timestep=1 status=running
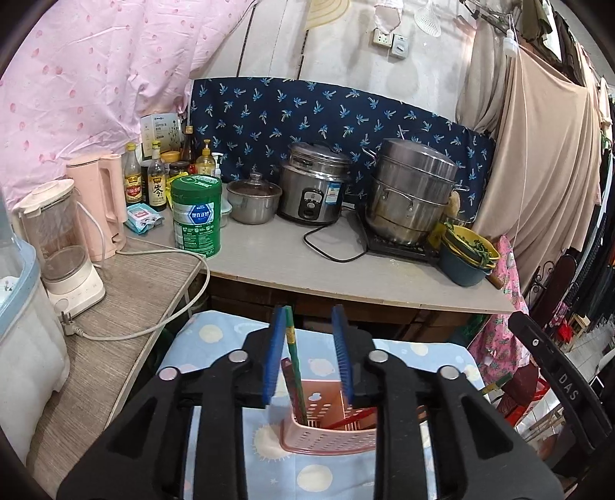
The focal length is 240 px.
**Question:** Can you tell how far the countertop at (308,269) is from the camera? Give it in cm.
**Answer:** 61.4 centimetres

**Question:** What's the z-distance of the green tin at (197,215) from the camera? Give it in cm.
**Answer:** 49.1 centimetres

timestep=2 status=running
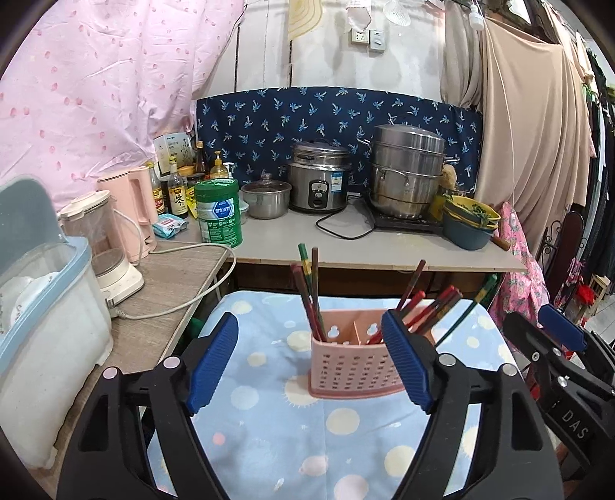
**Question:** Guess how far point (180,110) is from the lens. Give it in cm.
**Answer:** 81.7 centimetres

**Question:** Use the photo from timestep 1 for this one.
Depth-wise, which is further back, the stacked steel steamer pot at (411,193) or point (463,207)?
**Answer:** point (463,207)

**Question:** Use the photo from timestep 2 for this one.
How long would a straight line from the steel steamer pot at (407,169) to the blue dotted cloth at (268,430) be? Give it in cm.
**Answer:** 79.3 centimetres

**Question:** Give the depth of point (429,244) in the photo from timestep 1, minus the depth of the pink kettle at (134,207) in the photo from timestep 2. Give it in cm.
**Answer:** 32.1 centimetres

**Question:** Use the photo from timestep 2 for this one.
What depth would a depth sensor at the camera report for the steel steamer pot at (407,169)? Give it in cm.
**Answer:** 70.9 centimetres

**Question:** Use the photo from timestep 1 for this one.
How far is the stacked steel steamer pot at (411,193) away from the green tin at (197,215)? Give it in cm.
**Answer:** 59.5 centimetres

